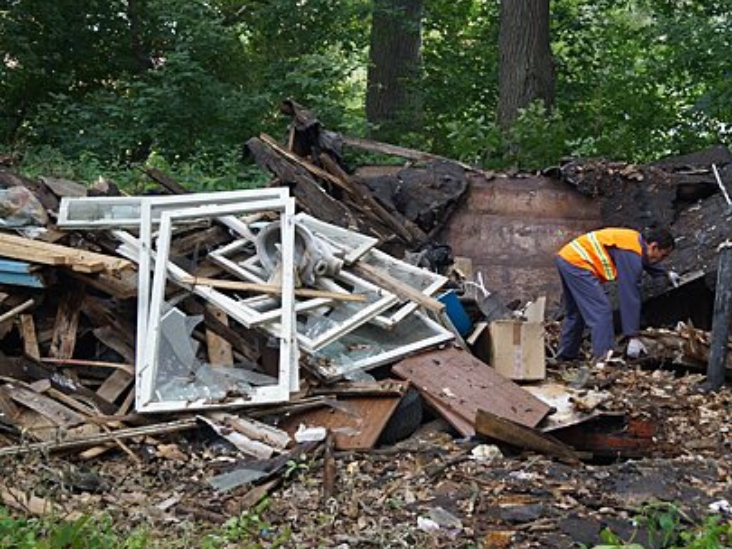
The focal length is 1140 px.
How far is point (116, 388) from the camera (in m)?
7.555
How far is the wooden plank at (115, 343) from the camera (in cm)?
793.4
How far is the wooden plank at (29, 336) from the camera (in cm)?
773.4
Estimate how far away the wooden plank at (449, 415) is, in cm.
750.0
